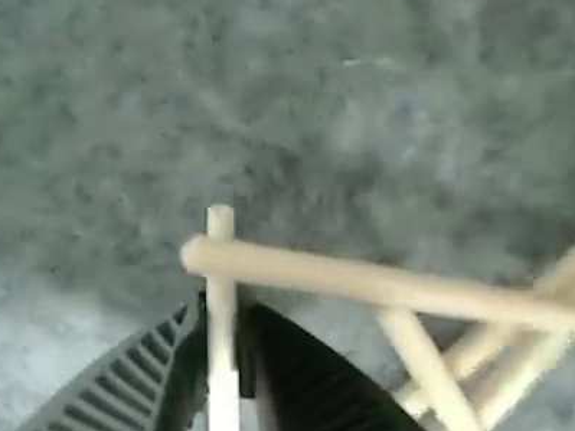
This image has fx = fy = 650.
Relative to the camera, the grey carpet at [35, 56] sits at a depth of 0.088 m.
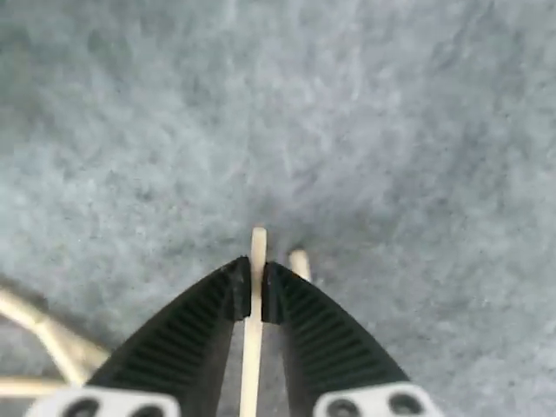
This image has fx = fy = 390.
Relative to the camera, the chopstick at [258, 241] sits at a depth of 0.134 m.
